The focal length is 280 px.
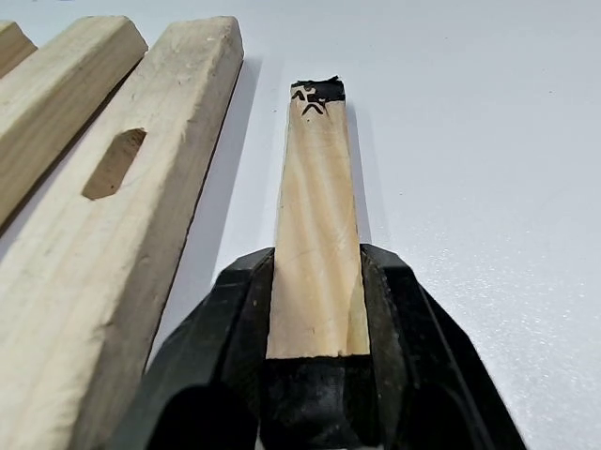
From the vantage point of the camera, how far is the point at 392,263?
81 mm

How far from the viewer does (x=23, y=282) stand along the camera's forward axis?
0.08 meters

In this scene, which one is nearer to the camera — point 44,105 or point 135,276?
point 135,276

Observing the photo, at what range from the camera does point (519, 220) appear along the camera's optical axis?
115mm

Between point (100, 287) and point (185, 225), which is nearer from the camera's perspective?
point (100, 287)

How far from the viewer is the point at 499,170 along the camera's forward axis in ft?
0.42

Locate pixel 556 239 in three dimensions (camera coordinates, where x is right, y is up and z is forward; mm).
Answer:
(96, 0, 110)

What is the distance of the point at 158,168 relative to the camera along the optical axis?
0.11 meters

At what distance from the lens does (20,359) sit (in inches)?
2.72

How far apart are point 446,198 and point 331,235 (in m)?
0.06

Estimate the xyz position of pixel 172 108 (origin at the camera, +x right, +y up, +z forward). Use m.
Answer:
(-0.061, 0.059, 0.128)

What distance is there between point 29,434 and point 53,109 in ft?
0.49

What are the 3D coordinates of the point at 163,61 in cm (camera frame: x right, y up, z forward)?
(-7.7, 9.5, 15.3)

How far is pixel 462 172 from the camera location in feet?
0.42

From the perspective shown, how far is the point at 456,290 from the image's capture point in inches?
4.03

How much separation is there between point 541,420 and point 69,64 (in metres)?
0.25

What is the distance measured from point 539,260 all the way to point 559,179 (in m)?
0.05

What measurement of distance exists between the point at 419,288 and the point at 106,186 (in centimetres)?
11.8

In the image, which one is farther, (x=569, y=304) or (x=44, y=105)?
(x=44, y=105)

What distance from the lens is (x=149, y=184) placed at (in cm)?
10.2

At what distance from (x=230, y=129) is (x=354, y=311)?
0.402 feet
